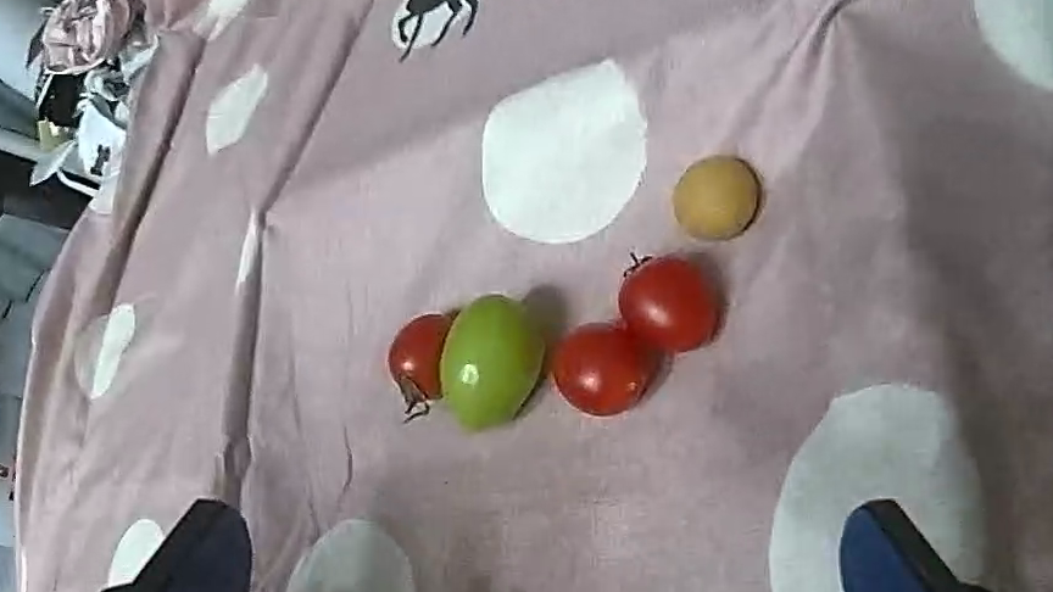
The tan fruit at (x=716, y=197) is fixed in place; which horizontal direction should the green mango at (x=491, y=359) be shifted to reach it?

Right.

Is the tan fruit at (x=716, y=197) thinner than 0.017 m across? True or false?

False.

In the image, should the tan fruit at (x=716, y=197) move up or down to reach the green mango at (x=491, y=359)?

Down.

